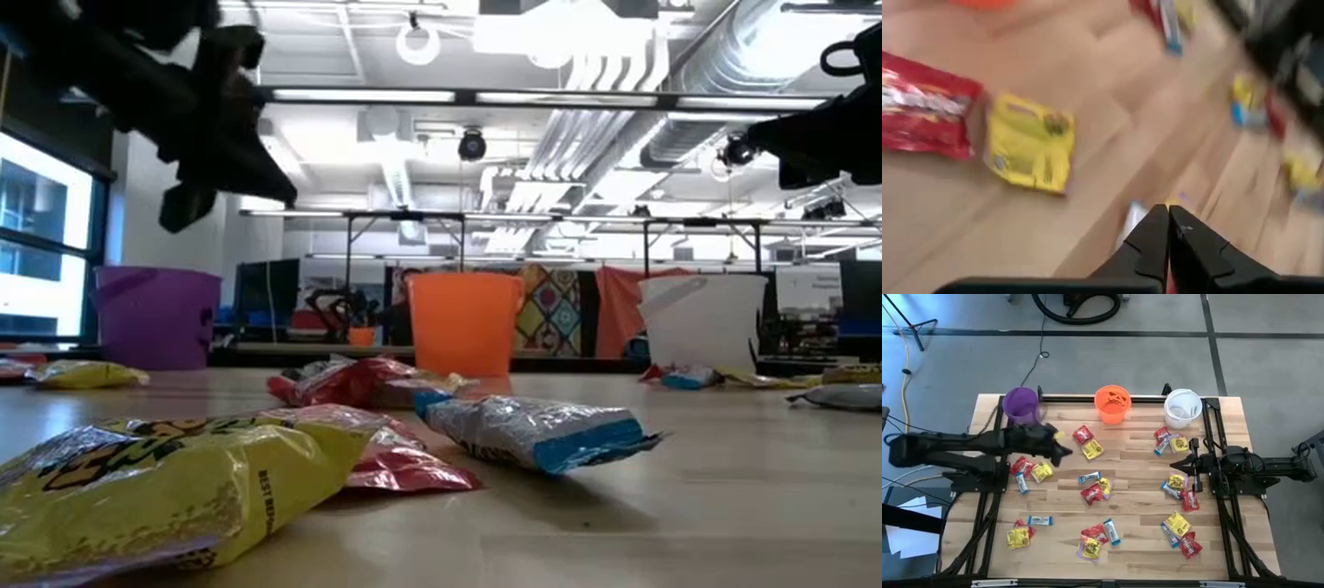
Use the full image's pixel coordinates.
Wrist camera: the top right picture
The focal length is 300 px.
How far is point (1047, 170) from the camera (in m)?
0.24
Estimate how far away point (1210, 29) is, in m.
0.52
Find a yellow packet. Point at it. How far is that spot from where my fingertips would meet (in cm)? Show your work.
Where the fingertips would meet: pixel (1171, 220), depth: about 11.0 cm
Yellow packet: pixel (1030, 143), depth: about 24.2 cm
Ahead = object depth - fingertip depth = 24.2 - 11.0 = 13.2 cm
Right of the fingertips: about -10.1 cm
Down from the fingertips: about -3.9 cm
Distance = sqrt(ahead^2 + right^2 + down^2) = sqrt(13.2^2 + (-10.1)^2 + (-3.9)^2) = 17.1 cm
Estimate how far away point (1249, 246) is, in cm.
36.6
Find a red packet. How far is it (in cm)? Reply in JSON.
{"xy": [911, 102], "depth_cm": 19.9}
